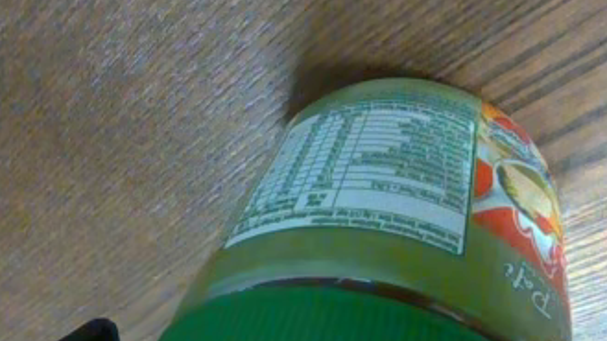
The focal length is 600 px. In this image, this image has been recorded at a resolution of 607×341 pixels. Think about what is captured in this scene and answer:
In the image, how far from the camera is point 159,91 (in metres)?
0.15

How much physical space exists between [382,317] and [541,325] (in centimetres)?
2.7

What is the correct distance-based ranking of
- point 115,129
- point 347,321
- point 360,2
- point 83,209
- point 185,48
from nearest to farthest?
point 347,321 → point 360,2 → point 185,48 → point 115,129 → point 83,209

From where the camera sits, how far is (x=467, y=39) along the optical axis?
11.8 centimetres

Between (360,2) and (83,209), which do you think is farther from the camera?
(83,209)

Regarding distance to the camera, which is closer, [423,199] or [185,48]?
[423,199]

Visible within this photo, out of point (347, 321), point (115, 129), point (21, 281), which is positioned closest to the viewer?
point (347, 321)

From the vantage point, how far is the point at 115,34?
145mm

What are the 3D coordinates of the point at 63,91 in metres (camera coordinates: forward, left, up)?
(0.161, 0.062, 0.021)

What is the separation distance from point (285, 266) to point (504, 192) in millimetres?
41

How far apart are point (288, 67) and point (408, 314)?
0.239 feet

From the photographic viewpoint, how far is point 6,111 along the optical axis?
0.17 m

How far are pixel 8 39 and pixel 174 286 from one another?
8.8 centimetres

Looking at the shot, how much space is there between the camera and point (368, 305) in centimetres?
7.9

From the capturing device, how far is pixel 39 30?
0.498 ft

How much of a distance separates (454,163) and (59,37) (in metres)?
0.10

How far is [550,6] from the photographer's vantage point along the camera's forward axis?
109 mm

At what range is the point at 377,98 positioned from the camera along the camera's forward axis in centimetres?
11.9

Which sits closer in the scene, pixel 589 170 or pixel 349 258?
pixel 349 258

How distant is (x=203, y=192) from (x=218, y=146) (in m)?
0.02

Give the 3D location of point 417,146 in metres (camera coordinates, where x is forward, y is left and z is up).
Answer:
(0.104, -0.020, 0.004)

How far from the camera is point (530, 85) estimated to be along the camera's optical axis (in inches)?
4.72

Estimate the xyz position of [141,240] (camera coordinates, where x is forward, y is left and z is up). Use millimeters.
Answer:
(189, 49, -21)
